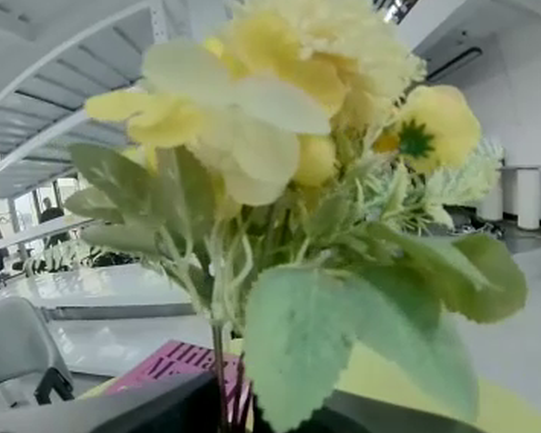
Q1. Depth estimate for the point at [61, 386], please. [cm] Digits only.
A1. 33.8

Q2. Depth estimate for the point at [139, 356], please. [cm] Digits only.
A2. 110.0

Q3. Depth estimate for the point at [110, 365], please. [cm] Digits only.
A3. 99.6

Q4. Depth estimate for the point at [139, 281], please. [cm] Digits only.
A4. 104.1

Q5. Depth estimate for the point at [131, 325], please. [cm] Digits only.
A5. 143.5

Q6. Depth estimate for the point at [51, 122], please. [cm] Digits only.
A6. 129.2

